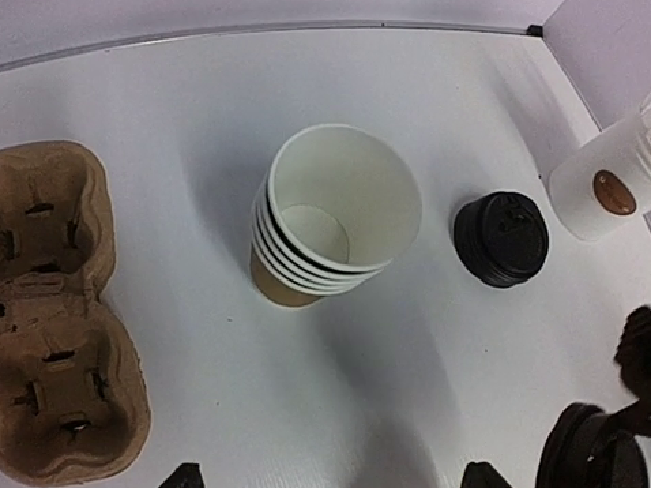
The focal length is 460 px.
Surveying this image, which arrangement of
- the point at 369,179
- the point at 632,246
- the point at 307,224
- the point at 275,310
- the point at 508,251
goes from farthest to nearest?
1. the point at 632,246
2. the point at 508,251
3. the point at 275,310
4. the point at 307,224
5. the point at 369,179

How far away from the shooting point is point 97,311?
0.795 ft

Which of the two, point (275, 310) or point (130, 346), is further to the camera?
point (275, 310)

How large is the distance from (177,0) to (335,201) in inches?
11.37

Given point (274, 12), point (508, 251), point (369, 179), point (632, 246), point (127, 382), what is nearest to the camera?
point (127, 382)

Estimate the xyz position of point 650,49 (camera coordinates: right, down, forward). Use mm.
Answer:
(460, -279, 506)

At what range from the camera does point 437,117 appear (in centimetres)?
49.1

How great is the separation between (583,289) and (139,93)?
0.507 m

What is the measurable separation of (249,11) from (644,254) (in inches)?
23.07

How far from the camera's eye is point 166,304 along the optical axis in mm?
336

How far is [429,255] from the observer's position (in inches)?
16.47

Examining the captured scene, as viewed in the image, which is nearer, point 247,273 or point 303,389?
point 303,389

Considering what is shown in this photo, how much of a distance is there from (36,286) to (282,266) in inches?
5.86

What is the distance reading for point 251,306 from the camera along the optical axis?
0.354m

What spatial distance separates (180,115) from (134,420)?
0.899 ft

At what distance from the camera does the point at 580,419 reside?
0.645ft

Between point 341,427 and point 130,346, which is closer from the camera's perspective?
point 130,346

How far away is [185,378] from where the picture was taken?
0.319 m

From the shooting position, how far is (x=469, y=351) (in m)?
0.394

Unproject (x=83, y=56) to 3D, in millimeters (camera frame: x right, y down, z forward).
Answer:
(-242, -187, 394)

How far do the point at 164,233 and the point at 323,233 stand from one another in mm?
131

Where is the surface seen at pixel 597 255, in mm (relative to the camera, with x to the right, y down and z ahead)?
(325, 13, 490)

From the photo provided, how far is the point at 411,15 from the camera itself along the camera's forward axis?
1.847 ft
